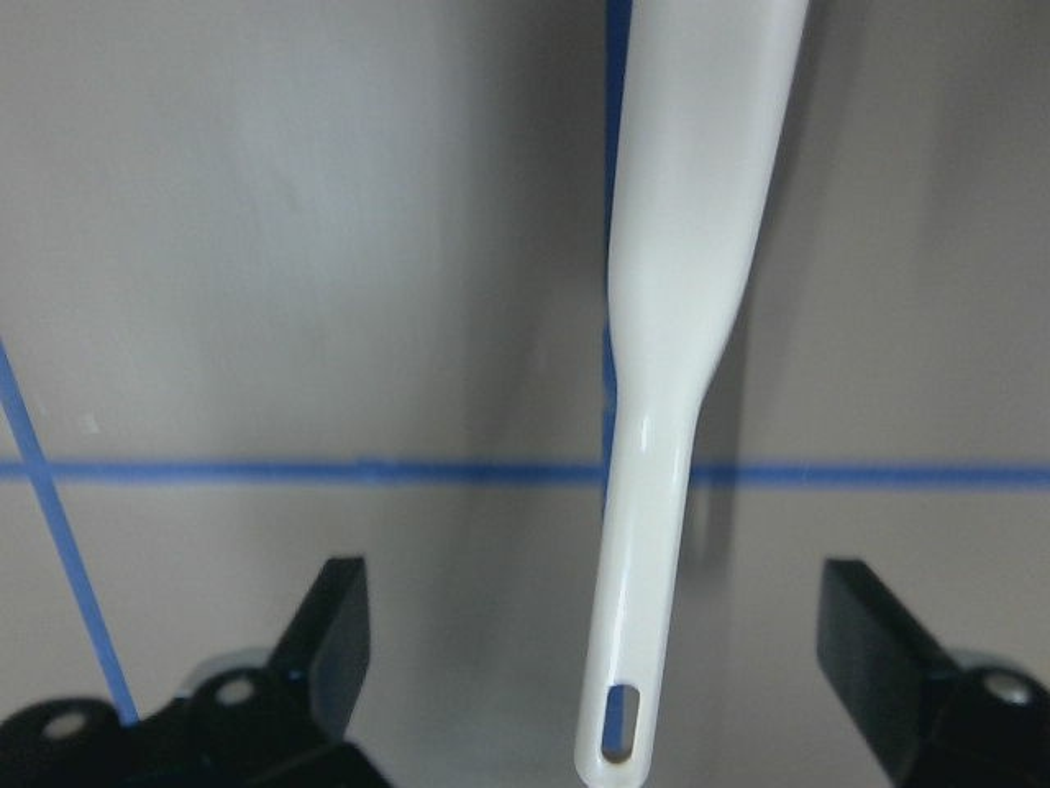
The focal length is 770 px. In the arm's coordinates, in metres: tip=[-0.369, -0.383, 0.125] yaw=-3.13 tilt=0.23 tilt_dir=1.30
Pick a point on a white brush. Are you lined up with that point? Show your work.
White brush: pixel (709, 61)
Where the gripper would land: (599, 353)
Error right in the image ~ 0.025 m
Error up in the image ~ 0.097 m
Image right, in the arm's axes = (cos(yaw), sin(yaw)) = (cos(-3.13), sin(-3.13)) = (-1.000, -0.012)
Image up, in the arm's axes = (-sin(yaw), cos(yaw)) = (0.012, -1.000)
Move = error right * image right + error up * image up = 0.025 * (-1.000, -0.012) + 0.097 * (0.012, -1.000) = (-0.024, -0.097) m
Target = tip + move = (-0.369, -0.383) + (-0.024, -0.097) = (-0.393, -0.480) m
Distance to move = sqrt((-0.024)**2 + (-0.097)**2) = 0.100 m
Lined up (within 0.02 m)? 0.100 >= 0.02, so no
